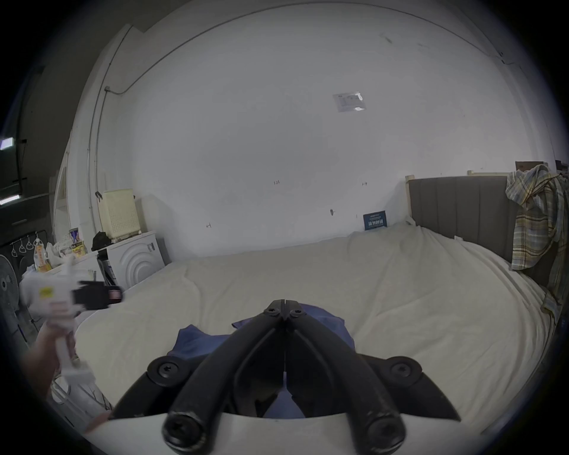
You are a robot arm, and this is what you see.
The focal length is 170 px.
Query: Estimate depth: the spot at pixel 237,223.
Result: 1.273 m
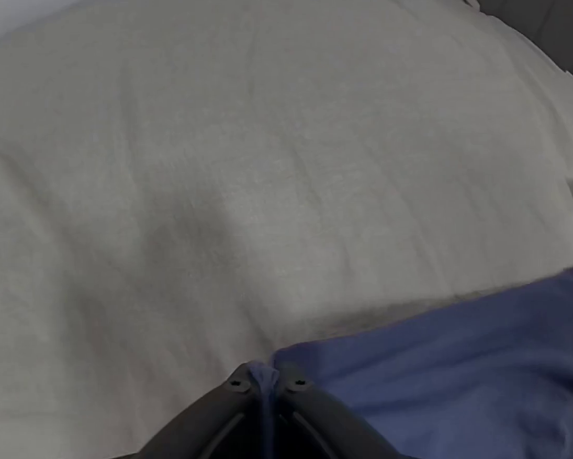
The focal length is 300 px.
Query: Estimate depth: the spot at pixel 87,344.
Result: 0.135 m
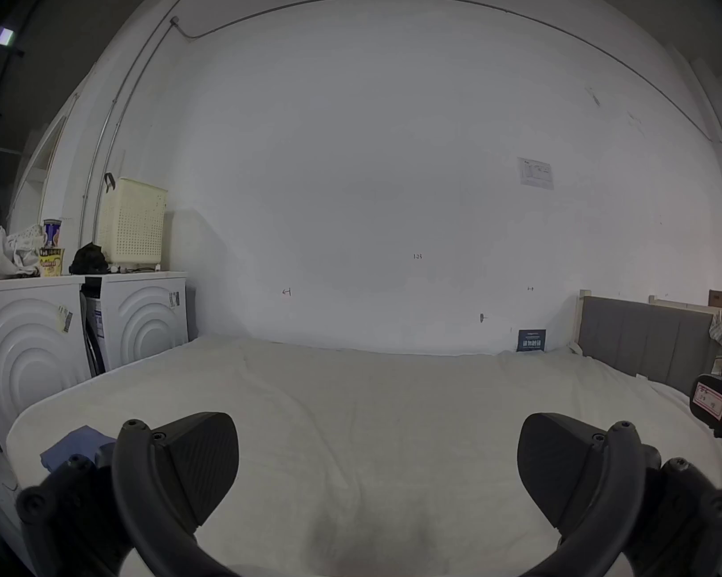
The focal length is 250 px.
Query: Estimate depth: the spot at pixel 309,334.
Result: 1.250 m
